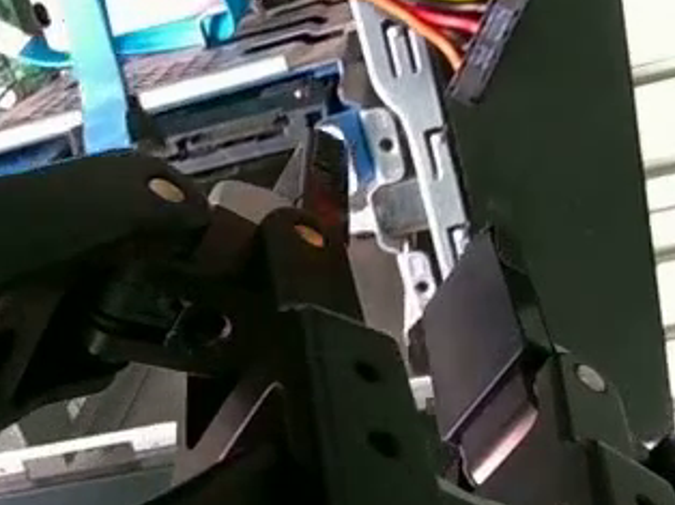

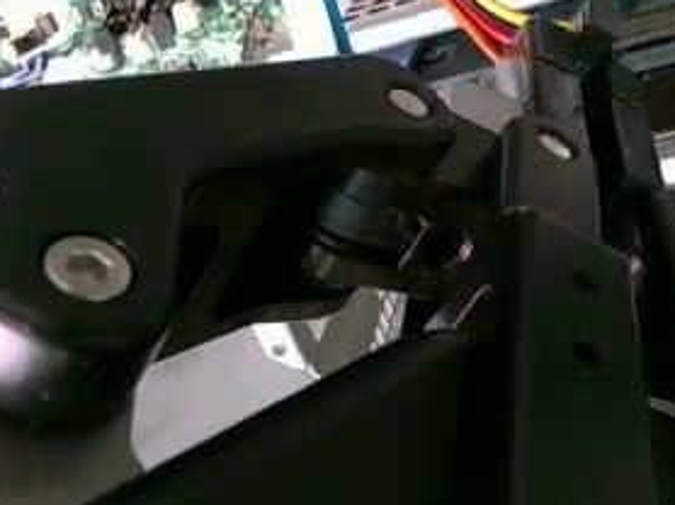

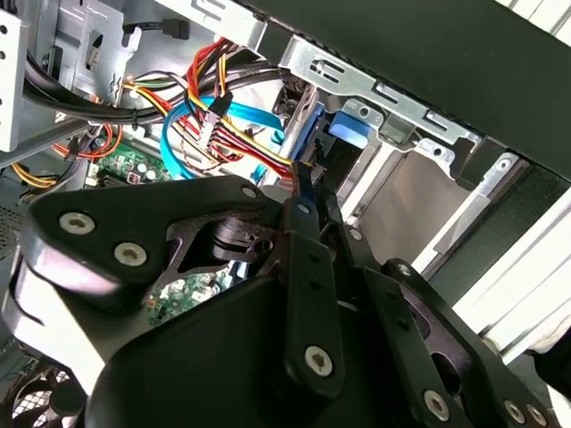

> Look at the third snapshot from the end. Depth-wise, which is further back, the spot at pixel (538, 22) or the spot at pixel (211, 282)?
The spot at pixel (538, 22)
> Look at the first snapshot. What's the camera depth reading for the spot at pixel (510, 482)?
11.3 cm
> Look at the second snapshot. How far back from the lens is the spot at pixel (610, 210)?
12.9 cm
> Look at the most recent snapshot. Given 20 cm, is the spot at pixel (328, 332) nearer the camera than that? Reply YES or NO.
YES
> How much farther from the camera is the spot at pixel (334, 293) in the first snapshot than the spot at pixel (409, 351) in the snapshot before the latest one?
2.5 cm
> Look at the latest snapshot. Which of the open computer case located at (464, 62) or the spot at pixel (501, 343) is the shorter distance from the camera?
The open computer case located at (464, 62)
